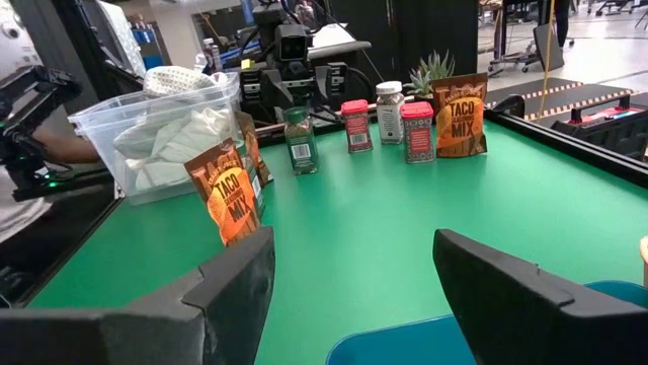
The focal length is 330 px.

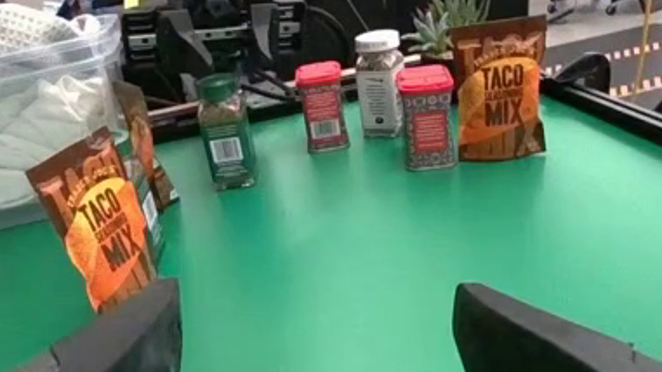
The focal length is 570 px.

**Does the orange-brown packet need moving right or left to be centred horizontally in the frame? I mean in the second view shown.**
left

